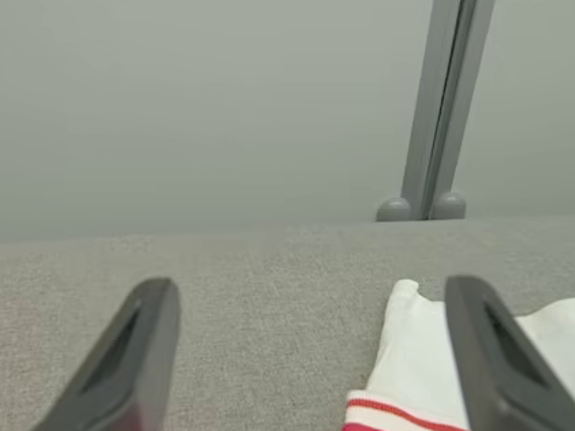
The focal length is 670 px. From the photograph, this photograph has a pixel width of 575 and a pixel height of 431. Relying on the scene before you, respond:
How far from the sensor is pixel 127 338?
0.312 feet

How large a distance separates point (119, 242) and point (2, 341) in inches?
4.19

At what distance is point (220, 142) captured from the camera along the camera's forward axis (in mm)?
682

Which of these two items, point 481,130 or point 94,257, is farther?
point 481,130

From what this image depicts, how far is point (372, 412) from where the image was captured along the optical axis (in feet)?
0.758

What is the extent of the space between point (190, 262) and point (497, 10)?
18.33 inches

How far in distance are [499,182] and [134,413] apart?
0.754 m

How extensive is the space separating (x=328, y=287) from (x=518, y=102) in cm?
47.1

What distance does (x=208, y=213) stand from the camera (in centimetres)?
71.5

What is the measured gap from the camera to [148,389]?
0.089 metres

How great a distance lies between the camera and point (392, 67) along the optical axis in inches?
26.79

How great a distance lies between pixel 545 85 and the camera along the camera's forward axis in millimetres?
731

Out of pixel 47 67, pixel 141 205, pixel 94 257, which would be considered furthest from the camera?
pixel 141 205

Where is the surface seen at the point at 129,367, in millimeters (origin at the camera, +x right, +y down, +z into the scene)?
(-20, 20, 89)

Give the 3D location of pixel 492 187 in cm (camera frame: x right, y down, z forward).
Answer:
(24.2, -3.1, 78.9)

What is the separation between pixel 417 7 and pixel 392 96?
0.303 feet

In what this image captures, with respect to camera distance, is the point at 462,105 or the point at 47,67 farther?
the point at 462,105

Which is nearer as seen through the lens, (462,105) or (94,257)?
(94,257)

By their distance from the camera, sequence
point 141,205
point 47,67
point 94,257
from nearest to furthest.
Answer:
point 94,257, point 47,67, point 141,205

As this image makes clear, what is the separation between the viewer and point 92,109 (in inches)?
25.28

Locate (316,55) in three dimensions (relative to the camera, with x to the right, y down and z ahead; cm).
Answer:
(2.8, -15.5, 65.9)

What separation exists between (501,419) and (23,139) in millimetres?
633

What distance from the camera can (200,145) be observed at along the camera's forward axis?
67.9 centimetres
